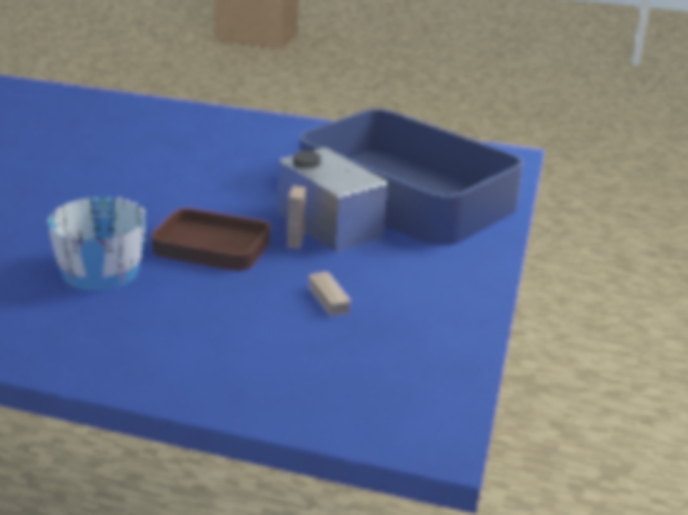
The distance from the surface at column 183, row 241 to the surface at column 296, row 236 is 14cm.
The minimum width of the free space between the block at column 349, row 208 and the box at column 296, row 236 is 1cm.
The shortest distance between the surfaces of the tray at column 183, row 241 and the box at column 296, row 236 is 2cm.
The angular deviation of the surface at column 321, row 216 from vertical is 0 deg.
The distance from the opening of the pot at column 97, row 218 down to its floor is 6cm.
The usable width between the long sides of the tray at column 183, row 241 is 8cm.
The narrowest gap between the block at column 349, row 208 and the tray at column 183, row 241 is 5cm.
